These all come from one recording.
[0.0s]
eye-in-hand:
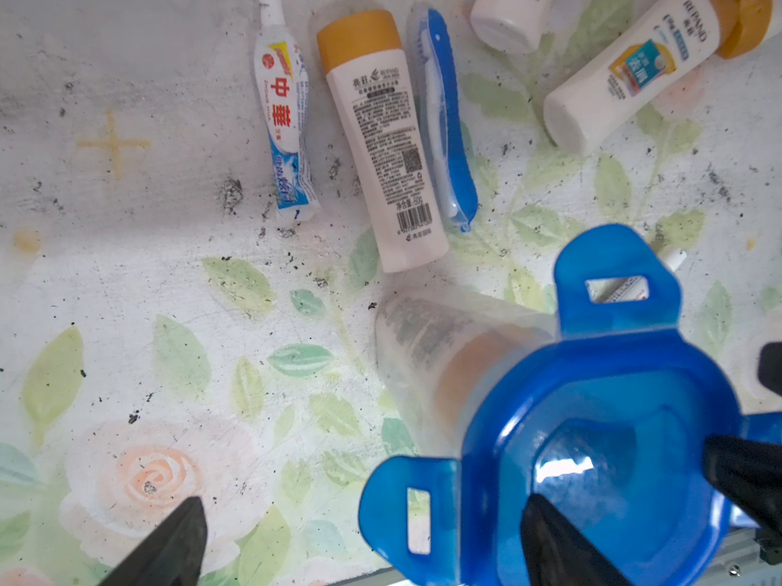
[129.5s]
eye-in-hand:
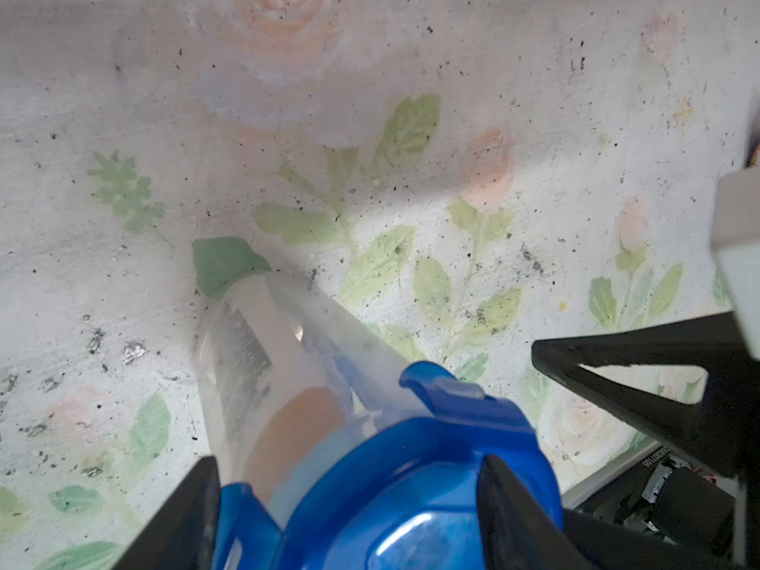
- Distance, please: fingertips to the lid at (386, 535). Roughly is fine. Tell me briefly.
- It measures 12 mm.
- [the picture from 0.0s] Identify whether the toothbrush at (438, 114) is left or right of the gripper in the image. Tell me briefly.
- Right.
